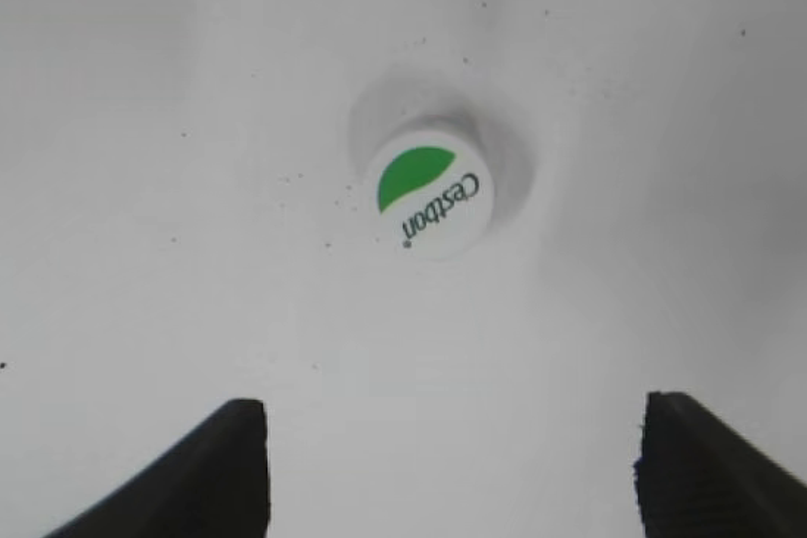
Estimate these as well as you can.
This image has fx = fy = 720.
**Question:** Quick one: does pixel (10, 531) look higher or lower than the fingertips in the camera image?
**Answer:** lower

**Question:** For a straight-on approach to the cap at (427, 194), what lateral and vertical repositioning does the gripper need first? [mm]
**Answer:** left 6 mm, up 32 mm

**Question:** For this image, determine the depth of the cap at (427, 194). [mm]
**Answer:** 146 mm

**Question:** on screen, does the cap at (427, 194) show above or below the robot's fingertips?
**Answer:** above

